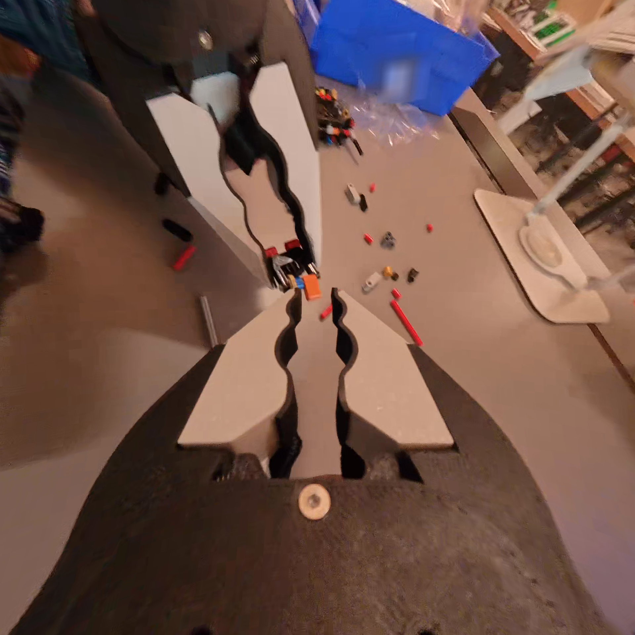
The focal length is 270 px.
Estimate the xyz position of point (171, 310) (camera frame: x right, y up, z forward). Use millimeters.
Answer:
(-99, 5, 180)

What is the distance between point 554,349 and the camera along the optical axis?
1.007ft

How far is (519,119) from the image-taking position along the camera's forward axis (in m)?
2.083

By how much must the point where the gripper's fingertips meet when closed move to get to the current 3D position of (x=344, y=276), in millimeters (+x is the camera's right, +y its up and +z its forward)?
(24, 23, 93)

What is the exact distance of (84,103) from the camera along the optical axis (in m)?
0.229

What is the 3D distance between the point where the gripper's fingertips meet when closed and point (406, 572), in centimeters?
12.4

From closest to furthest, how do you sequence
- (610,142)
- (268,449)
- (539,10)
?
(268,449)
(610,142)
(539,10)

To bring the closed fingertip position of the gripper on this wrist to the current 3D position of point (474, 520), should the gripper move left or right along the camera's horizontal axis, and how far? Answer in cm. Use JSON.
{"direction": "right", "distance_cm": 2.7}

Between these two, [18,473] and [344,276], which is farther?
[344,276]

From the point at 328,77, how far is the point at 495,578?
0.550 meters

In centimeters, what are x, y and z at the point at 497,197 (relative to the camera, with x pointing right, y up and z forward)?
(28.4, 19.0, 42.1)

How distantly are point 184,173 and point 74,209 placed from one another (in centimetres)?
12.1

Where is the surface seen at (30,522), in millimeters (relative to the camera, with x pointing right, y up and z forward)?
(-128, -91, 119)

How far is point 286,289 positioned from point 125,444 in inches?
4.39

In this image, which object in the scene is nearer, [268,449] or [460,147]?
[268,449]

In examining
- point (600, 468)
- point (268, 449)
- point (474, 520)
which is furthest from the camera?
point (600, 468)

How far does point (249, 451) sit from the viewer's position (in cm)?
6.5

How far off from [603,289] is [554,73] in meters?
0.326

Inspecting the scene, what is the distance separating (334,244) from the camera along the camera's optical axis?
0.260 m

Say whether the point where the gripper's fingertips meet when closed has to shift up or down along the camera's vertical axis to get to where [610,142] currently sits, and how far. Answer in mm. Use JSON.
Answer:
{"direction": "up", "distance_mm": 195}

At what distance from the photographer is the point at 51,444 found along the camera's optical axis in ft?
0.434

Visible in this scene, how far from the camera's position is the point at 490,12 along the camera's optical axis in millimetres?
1612

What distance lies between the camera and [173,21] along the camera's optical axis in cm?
11.2

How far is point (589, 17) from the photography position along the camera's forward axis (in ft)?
4.332

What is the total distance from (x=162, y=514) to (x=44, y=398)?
0.147m

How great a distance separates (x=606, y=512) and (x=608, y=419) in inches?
4.01

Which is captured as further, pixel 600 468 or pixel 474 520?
pixel 600 468
